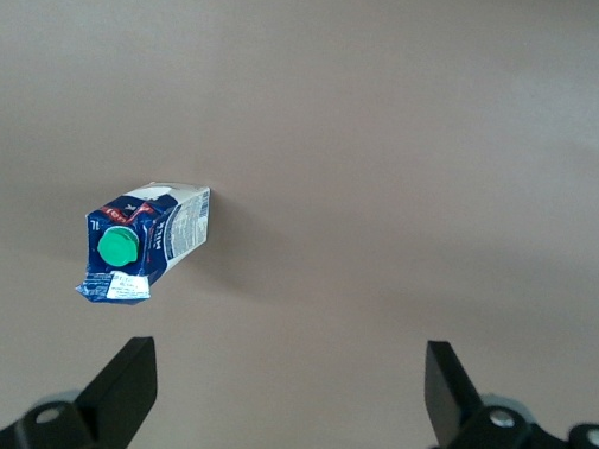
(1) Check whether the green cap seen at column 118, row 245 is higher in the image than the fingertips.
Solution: Yes.
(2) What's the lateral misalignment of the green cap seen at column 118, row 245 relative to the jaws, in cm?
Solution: 16.2 centimetres to the left, approximately.
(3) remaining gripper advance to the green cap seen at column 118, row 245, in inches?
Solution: 8.7 inches.
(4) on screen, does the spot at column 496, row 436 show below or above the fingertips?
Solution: The spot at column 496, row 436 appears below the fingertips in the image.
